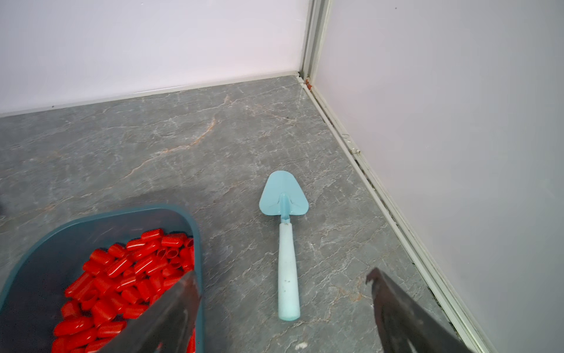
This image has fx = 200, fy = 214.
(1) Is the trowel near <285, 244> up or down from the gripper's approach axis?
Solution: Down.
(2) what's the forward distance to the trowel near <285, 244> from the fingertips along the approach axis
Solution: 5.0 inches.
